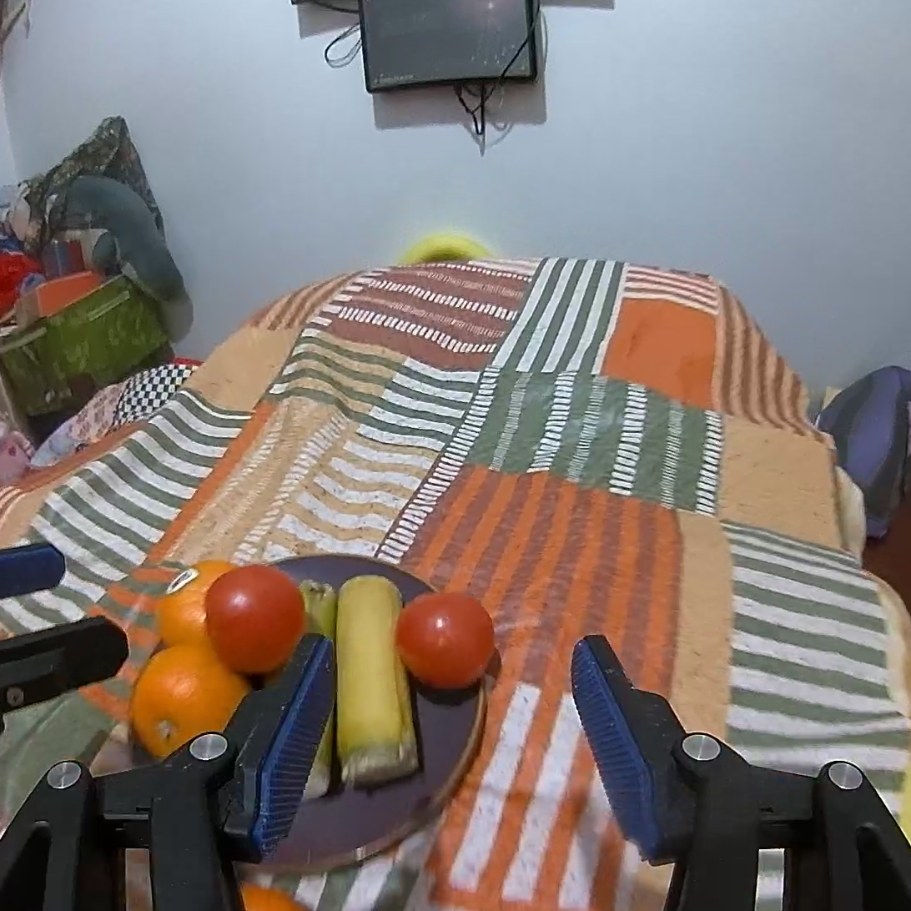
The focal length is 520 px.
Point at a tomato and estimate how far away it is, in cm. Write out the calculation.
Location: (445, 633)
Opposite edges: (396, 641), (494, 641)
Size in the image = 494 - 396 = 98 px
Real size ≈ 4.4 cm
Depth = focal length · real size / size in the image = 520 · 4.4 / 98 = 23.3 cm
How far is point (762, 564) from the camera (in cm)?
28.8
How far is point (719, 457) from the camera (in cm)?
37.3
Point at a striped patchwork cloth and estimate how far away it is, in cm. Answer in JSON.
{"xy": [583, 445], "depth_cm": 39.7}
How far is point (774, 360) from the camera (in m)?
0.48
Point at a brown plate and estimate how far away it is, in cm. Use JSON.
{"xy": [347, 825], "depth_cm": 19.3}
